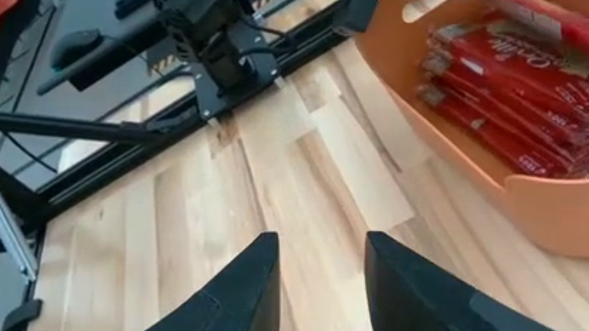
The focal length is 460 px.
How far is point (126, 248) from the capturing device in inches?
22.12

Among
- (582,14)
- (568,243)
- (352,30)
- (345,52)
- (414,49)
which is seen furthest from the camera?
(345,52)

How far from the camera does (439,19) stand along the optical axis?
44.8 centimetres

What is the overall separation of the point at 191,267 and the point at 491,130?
12.82 inches

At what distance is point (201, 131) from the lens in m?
0.648

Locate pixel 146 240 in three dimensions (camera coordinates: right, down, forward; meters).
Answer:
(-0.180, 0.091, 0.555)

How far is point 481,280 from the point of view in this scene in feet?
1.139

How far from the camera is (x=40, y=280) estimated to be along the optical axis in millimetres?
604

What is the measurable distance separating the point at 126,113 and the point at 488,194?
2.034 ft

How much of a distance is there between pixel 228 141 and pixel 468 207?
0.323 m

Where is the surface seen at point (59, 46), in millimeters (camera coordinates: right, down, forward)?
(-475, -240, 917)

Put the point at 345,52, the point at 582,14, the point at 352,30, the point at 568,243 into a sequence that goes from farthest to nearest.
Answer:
the point at 345,52 → the point at 582,14 → the point at 352,30 → the point at 568,243

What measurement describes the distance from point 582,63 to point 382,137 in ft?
0.624

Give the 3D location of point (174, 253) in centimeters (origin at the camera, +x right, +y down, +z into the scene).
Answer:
(-13.6, 9.9, 51.8)

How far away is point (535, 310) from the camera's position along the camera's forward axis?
31.8cm

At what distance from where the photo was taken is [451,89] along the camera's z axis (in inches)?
17.03

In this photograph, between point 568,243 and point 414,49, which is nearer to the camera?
point 568,243

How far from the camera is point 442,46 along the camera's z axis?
0.422 metres

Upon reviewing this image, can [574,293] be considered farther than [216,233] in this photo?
No

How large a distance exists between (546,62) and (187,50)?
1.334 ft

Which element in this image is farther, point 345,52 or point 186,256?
point 345,52

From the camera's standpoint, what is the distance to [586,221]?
274mm

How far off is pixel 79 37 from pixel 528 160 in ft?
2.783
